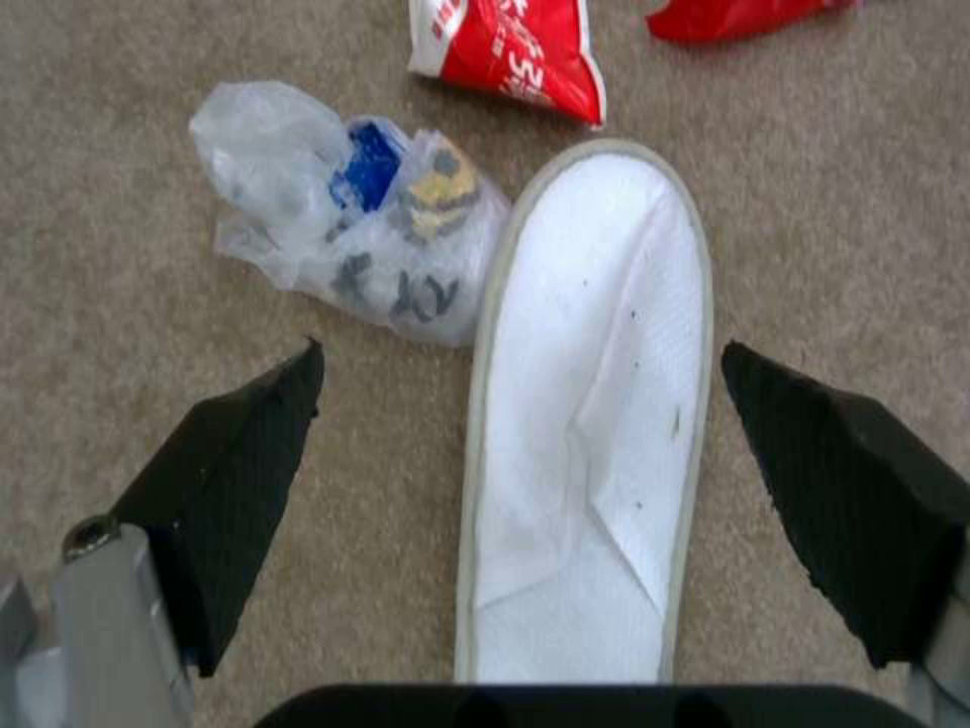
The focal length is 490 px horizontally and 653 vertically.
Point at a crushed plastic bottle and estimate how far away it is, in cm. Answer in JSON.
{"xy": [354, 221], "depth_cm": 22.0}
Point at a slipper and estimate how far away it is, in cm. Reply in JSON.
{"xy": [591, 424], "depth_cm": 20.1}
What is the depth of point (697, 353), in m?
0.228
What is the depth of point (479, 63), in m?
0.250
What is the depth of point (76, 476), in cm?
23.5
